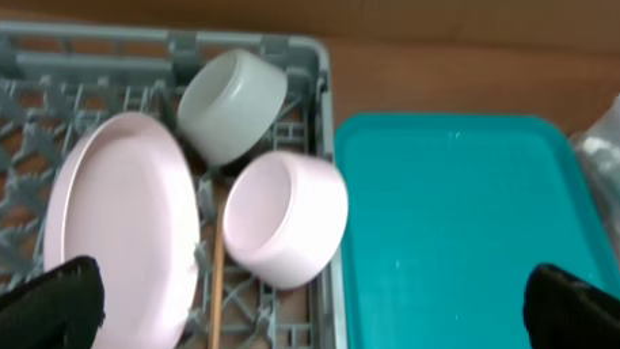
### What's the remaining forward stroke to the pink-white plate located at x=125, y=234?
I'd say 19.1 centimetres.

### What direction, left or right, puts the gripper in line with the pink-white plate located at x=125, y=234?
Easy: left.

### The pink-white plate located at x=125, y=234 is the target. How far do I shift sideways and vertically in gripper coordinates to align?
Move 14.4 centimetres to the left and 14.9 centimetres down.

